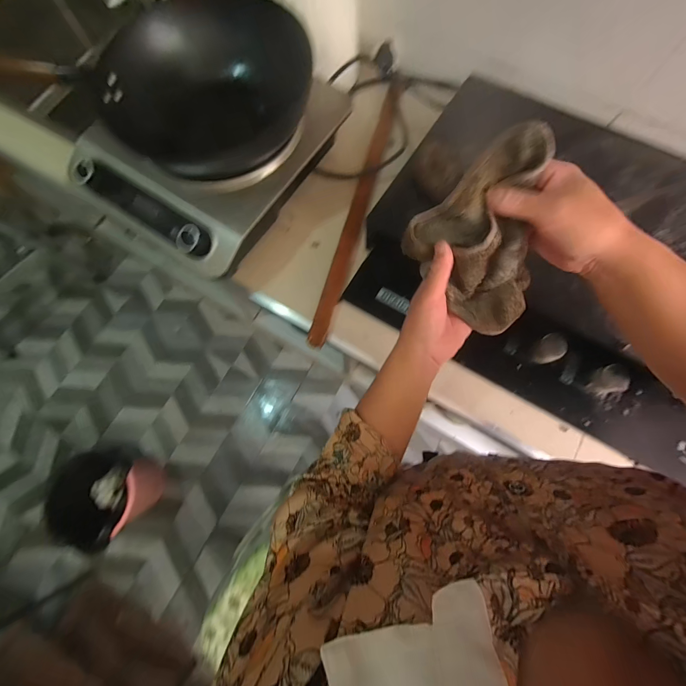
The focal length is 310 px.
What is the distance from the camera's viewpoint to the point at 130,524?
1.063m

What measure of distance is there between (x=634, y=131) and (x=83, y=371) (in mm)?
1816

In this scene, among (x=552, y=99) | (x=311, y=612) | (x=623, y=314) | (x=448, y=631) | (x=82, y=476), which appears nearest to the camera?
(x=448, y=631)

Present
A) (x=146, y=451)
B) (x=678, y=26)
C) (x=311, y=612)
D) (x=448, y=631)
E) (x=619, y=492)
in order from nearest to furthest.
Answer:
1. (x=448, y=631)
2. (x=311, y=612)
3. (x=619, y=492)
4. (x=678, y=26)
5. (x=146, y=451)

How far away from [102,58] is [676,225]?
85.3cm

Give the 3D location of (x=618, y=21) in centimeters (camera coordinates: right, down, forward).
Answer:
(39.9, -46.7, 45.3)

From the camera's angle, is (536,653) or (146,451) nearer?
(536,653)

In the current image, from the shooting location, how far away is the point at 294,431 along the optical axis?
4.142 feet

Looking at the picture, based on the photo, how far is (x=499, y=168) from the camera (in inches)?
10.12

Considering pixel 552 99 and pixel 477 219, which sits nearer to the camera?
pixel 477 219

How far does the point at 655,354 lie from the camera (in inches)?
10.83

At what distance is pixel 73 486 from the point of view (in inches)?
39.82

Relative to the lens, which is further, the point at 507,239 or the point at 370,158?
the point at 370,158

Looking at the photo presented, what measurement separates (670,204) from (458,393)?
407 mm

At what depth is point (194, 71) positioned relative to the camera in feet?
1.604

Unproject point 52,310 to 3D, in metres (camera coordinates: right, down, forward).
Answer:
(-1.204, -0.135, 1.295)

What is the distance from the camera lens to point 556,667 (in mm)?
145

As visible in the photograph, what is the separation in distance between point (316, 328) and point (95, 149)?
1.480ft

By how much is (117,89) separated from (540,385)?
0.784 meters

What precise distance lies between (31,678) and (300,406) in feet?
3.156

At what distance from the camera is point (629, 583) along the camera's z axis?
174 mm

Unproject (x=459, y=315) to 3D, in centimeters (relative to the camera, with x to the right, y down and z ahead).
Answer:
(11.8, -2.8, 31.7)

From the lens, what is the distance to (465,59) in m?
0.568
